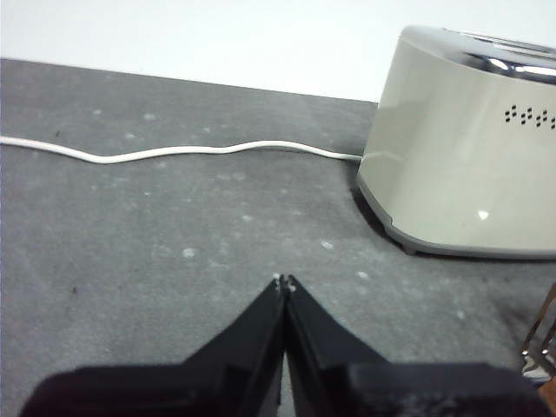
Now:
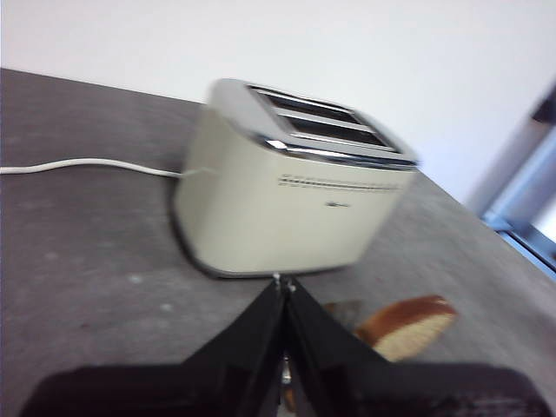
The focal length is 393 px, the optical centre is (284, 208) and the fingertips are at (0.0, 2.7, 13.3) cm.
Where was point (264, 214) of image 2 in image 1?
[483, 163]
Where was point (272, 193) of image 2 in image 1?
[493, 132]
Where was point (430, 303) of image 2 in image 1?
out of view
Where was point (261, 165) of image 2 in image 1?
[481, 93]
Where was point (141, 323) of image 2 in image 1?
[338, 286]
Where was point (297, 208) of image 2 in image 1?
[528, 157]
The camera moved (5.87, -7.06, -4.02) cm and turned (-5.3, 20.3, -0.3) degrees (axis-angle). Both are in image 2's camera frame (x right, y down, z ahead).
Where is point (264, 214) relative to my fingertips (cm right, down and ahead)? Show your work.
Match in image 1: (483, 163)
Lens distortion: small
With the camera's turn undone = (483, 163) rotated by (5.3, -20.3, 0.3) degrees = (331, 133)
Disparity in y = 133 - 214 = -81 px
Pixels from centre = 133 - 208 = -75 px
Depth = (focal length * move down - pixels from centre * move ahead) / disparity = (393 * (-7.06) - (-75) * (-4.02)) / (-81) = (-2774.58 - 301.5) / (-81) = -3076.08 / (-81) = 38.0 cm
Right of the camera = (x - centre x) * depth / focal length = (264 - 284) * 38.0 / 393 = -1.9 cm
Down from the camera = (y - centre y) * depth / focal length = (214 - 208) * 38.0 / 393 = 0.6 cm
From the fingertips = (right, down, depth) - fingertips = (-1.9, 0.6, 38.0) - (0.0, 2.7, 13.3) = (-1.9, -2.1, 24.7) cm
Would closing now pinch that exact spot? no
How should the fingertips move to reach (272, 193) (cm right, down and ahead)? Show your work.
Match in image 1: (493, 132)
Lens distortion: small
With the camera's turn undone = (493, 132) rotated by (5.3, -20.3, 0.3) degrees = (340, 105)
Disparity in y = 105 - 193 = -88 px
Pixels from centre = 105 - 208 = -103 px
Depth = (focal length * move down - pixels from centre * move ahead) / disparity = (393 * (-7.06) - (-103) * (-4.02)) / (-88) = (-2774.58 - 414.06) / (-88) = -3188.64 / (-88) = 36.2 cm
Right of the camera = (x - centre x) * depth / focal length = (272 - 284) * 36.2 / 393 = -1.1 cm
Down from the camera = (y - centre y) * depth / focal length = (193 - 208) * 36.2 / 393 = -1.4 cm
From the fingertips = (right, down, depth) - fingertips = (-1.1, -1.4, 36.2) - (0.0, 2.7, 13.3) = (-1.1, -4.1, 22.9) cm
Would closing now pinch that exact spot? no
